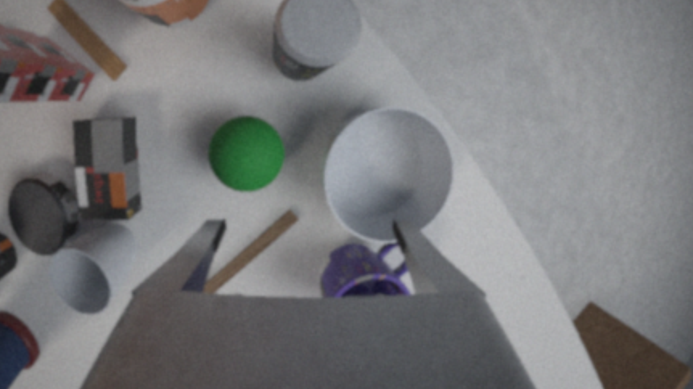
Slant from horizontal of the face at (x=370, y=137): 0 degrees
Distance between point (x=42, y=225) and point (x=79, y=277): 0.069 meters
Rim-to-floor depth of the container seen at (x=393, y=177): 0.055 meters
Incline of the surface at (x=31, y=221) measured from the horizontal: 0 degrees
